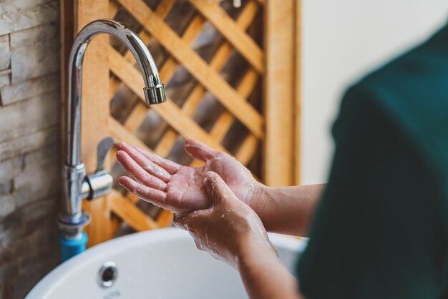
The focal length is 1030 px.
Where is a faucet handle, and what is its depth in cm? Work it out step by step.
Location: (100, 175)
Edge pixels: (92, 199), (108, 136)
Size in the image = √((108 - 92)² + (199 - 136)²) = 65 px
Physical size ≈ 8.5 cm
Distance = focal length · physical size / size in the image = 1030 · 8.5 / 65 = 134.7 cm
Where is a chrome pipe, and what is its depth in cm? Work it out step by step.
Location: (74, 111)
Edge pixels: (61, 227), (122, 25)
Size in the image = √((122 - 61)² + (227 - 25)²) = 211 px
Physical size ≈ 26.1 cm
Distance = focal length · physical size / size in the image = 1030 · 26.1 / 211 = 127.4 cm
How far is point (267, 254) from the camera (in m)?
1.02
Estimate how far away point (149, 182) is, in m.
1.25
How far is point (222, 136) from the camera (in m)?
1.55
